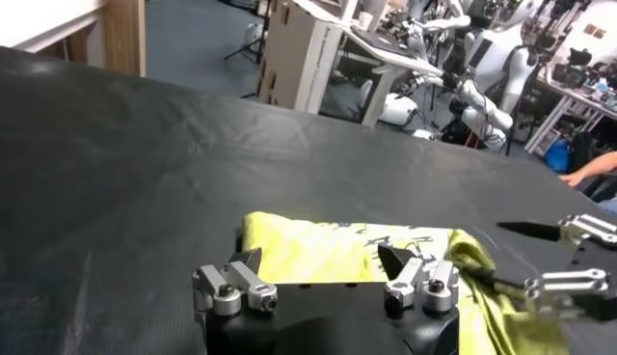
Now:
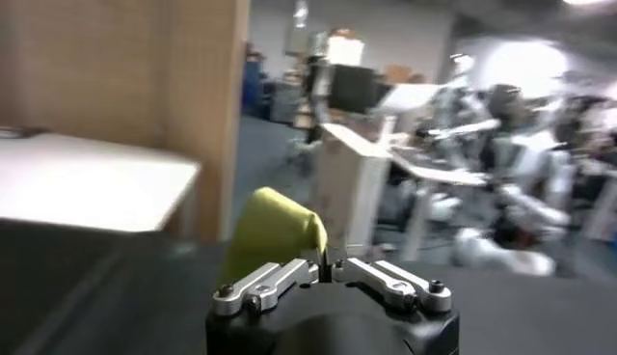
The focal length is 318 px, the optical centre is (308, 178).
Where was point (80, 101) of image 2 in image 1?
out of view
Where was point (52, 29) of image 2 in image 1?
out of view
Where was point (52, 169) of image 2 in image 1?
out of view
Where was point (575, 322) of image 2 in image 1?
[510, 192]
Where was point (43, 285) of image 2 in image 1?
out of view
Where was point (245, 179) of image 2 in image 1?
[194, 64]
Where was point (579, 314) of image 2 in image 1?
[515, 186]
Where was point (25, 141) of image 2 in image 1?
out of view
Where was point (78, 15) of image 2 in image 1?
out of view
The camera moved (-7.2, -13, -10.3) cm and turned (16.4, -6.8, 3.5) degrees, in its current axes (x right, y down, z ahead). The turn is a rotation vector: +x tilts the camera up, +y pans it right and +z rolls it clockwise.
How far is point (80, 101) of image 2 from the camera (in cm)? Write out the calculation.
Same point in image 1: out of view, so can't triangulate
Depth by eye: about 122.1 cm
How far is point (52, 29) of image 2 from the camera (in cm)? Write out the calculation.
Same point in image 1: out of view, so can't triangulate
Depth by eye: about 113.8 cm
